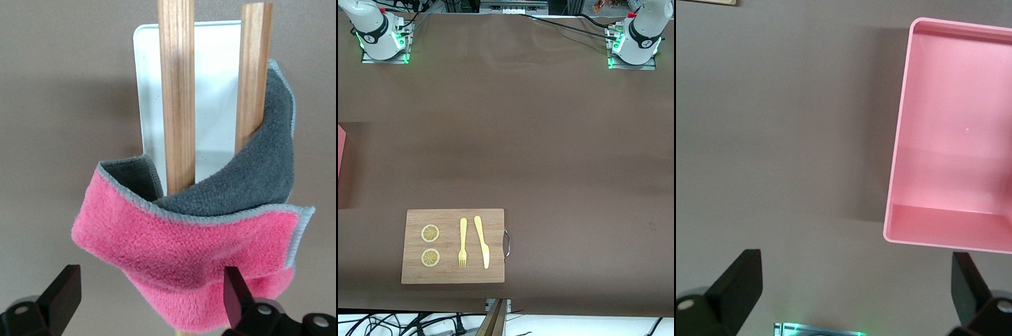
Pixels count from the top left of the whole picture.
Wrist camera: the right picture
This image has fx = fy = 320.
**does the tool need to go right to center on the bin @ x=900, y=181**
Yes.

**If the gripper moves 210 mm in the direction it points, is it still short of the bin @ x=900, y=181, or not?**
Yes.

